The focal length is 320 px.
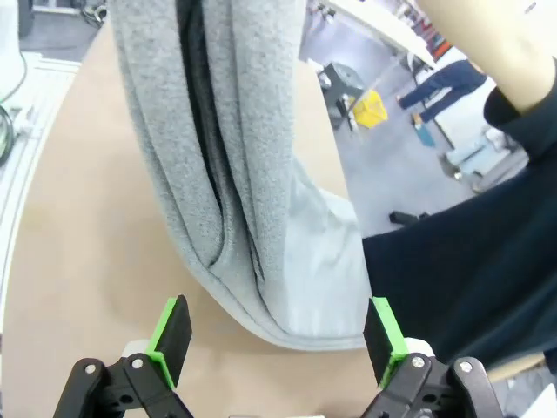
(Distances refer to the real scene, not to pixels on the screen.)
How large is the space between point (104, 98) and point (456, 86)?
3050 millimetres

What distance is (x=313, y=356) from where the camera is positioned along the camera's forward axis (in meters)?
0.454

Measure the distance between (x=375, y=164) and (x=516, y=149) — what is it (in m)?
1.619

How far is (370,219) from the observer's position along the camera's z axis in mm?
1995

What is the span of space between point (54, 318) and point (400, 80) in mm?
4229

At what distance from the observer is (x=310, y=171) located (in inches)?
25.13

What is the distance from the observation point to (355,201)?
201.2 cm

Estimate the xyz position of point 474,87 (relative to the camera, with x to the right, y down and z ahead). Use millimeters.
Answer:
(1839, -1226, 2384)

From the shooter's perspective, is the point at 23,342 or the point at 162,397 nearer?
the point at 162,397

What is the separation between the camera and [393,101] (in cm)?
312.7

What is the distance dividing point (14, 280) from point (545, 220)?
0.710 meters

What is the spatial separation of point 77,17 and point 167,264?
2316 mm

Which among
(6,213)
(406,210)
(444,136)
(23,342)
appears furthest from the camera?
(444,136)

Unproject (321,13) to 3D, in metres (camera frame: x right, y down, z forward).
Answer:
(0.556, -2.664, 3.490)

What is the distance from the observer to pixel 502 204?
394 mm

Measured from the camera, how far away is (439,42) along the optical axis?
369.4cm

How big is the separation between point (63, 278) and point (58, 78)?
22.11 inches

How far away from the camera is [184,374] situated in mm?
358

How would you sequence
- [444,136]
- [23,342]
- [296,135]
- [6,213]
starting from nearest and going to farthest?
[23,342], [6,213], [296,135], [444,136]

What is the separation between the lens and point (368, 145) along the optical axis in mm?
2406

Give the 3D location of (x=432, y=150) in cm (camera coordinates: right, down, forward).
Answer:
(161.3, -71.4, 300.8)

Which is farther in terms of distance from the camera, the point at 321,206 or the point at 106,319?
the point at 321,206
